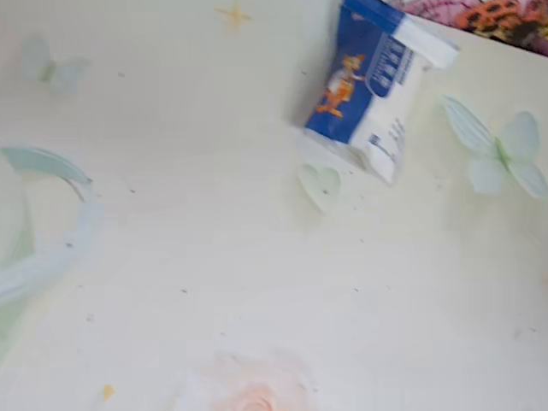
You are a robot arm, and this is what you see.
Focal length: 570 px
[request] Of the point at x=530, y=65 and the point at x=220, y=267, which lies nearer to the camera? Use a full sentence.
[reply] Checking the point at x=530, y=65 against the point at x=220, y=267, the one with less depth is the point at x=220, y=267.
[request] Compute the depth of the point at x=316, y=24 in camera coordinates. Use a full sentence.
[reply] From the lens, the point at x=316, y=24 is about 463mm away.
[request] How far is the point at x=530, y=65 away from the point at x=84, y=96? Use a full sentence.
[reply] The real-world distance between the point at x=530, y=65 and the point at x=84, y=96 is approximately 424mm.
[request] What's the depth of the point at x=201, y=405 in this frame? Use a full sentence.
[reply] The z-distance from the camera to the point at x=201, y=405 is 321mm.
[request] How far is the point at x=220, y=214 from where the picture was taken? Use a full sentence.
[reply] From the lens, the point at x=220, y=214 is about 368mm away.
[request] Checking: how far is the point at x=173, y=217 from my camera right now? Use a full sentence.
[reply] The estimated depth of the point at x=173, y=217 from the camera is 353mm.
